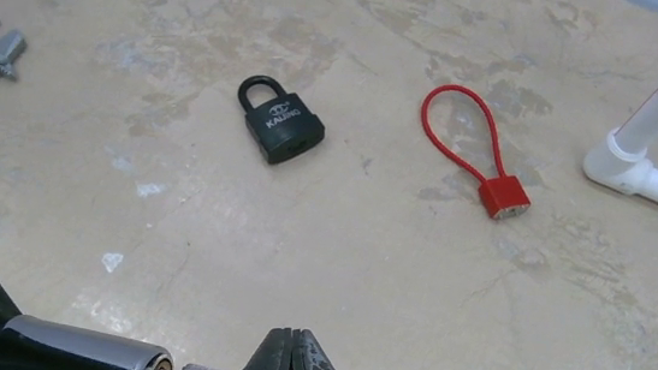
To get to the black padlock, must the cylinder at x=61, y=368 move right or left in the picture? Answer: Right
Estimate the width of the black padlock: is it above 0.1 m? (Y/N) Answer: N
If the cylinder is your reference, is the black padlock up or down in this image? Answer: Up
